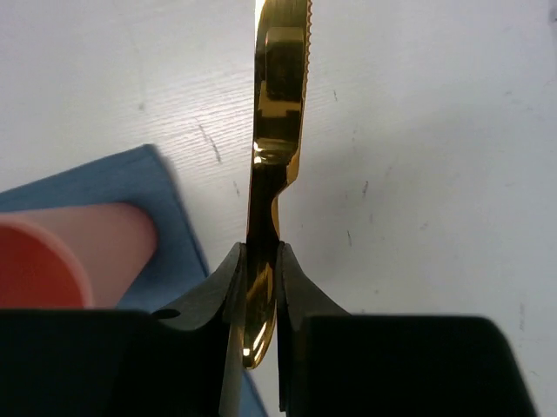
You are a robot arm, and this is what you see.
Point to the gold knife. Answer "n/a" if you can't see it.
Answer: (277, 104)
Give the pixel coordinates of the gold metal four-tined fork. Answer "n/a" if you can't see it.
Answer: n/a
Need depth of the point at (429, 304) from the camera. In inches, please. Say it as you would aloud.
Answer: twelve inches
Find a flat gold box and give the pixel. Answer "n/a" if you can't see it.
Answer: n/a
